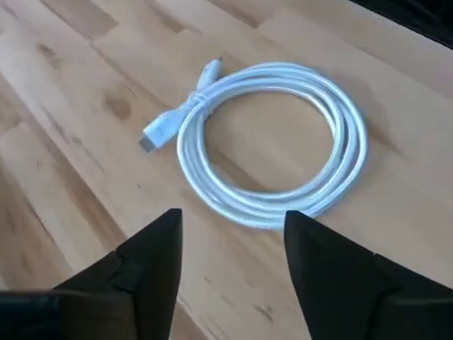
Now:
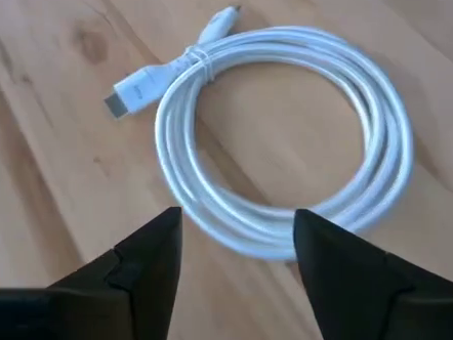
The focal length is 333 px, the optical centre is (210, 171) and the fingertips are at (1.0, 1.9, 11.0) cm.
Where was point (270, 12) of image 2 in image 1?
[245, 56]
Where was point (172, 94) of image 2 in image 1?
[185, 129]
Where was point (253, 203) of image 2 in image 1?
[259, 193]
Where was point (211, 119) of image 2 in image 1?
[217, 141]
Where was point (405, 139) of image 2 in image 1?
[360, 128]
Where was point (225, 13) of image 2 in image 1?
[212, 65]
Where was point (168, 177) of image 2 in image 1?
[195, 187]
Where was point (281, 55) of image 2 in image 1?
[259, 86]
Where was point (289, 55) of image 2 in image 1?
[265, 85]
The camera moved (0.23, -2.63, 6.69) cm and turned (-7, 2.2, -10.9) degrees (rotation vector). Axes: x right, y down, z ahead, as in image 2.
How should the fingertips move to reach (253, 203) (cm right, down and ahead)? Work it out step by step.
Match in image 1: (259, 193)
Lens distortion: small
Without the rotation = (259, 193) rotated by (7, -2.2, 10.9) degrees = (245, 160)
Parallax in y = 160 - 203 = -43 px
Pixels from centre = 160 - 171 = -11 px
Depth = (focal length * move down - pixels from centre * move ahead) / parallax = (333 * (-2.63) - (-11) * 6.69) / (-43) = (-875.79 - (-73.59)) / (-43) = -802.2 / (-43) = 18.7 cm
Right of the camera = (x - centre x) * depth / focal length = (253 - 210) * 18.7 / 333 = 2.4 cm
Down from the camera = (y - centre y) * depth / focal length = (203 - 171) * 18.7 / 333 = 1.8 cm
Offset = (right, down, depth) - fingertips = (2.4, 1.8, 18.7) - (1.0, 1.9, 11.0) = (1.4, -0.1, 7.7) cm
Between the fingers? no
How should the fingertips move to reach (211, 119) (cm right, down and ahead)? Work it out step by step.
Match in image 1: (217, 141)
Lens distortion: small
Without the rotation = (217, 141) rotated by (7, -2.2, 10.9) degrees = (214, 100)
Parallax in y = 100 - 119 = -19 px
Pixels from centre = 100 - 171 = -71 px
Depth = (focal length * move down - pixels from centre * move ahead) / parallax = (333 * (-2.63) - (-71) * 6.69) / (-19) = (-875.79 - (-474.99)) / (-19) = -400.8 / (-19) = 21.1 cm
Right of the camera = (x - centre x) * depth / focal length = (211 - 210) * 21.1 / 333 = 0.1 cm
Down from the camera = (y - centre y) * depth / focal length = (119 - 171) * 21.1 / 333 = -3.3 cm
Offset = (right, down, depth) - fingertips = (0.1, -3.3, 21.1) - (1.0, 1.9, 11.0) = (-0.9, -5.2, 10.1) cm
Between the fingers? no
